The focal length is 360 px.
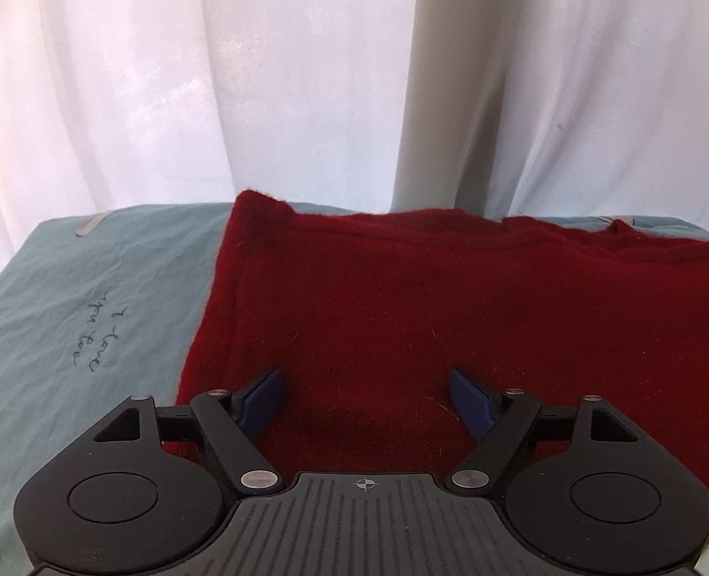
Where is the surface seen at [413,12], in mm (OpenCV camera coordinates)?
(45, -220, 220)

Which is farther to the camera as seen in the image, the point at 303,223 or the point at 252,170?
the point at 252,170

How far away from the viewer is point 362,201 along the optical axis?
363mm

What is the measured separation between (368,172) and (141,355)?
25.8cm

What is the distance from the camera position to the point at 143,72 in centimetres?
25.7

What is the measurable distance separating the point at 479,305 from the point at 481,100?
211 mm

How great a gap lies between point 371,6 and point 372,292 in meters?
0.23

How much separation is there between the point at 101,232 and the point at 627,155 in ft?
1.94

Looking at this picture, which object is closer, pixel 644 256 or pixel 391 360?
pixel 391 360

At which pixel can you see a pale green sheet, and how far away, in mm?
(76, 299), 248 mm

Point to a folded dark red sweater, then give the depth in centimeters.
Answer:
[435,308], 16.4 centimeters

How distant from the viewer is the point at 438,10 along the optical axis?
20.7cm

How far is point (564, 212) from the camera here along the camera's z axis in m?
0.35

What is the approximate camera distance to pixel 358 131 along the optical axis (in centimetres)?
30.4

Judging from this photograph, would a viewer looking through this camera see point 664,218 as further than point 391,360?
Yes

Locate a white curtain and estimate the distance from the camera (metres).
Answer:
[172, 93], 0.277 metres

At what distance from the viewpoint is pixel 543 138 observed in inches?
11.63

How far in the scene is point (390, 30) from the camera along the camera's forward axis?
234 millimetres

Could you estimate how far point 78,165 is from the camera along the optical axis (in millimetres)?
320

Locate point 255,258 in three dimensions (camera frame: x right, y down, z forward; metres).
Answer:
(-0.052, -0.015, 0.182)
